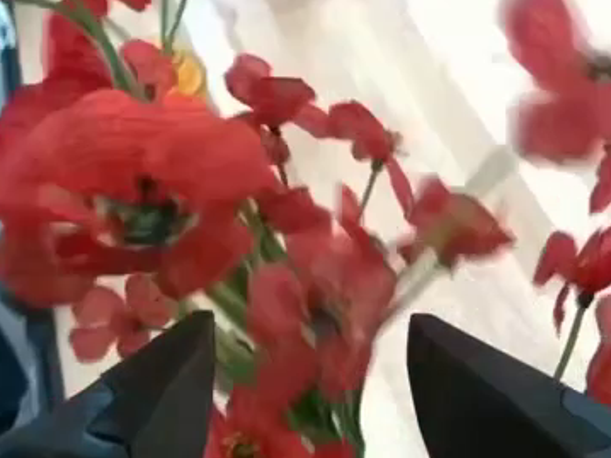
What's the distance from my viewpoint to pixel (419, 50)? Roughly is fine. Tell me briefly. It's about 59cm away.
What's the distance from my viewpoint to pixel (499, 215)? Roughly is fine. Tell me briefly. It's about 49cm away.
What's the distance from my viewpoint to pixel (455, 51)? Roughly is fine. Tell me briefly. It's about 59cm away.
What's the distance from my viewpoint to pixel (113, 145)? Roughly is fine. Tell me briefly. It's about 11cm away.
What's the distance from my viewpoint to pixel (475, 446)? Roughly is fine. Tell me briefly. It's about 8cm away.
What's the distance from my viewpoint to pixel (213, 55)? Roughly is fine. Tell me briefly. It's about 58cm away.
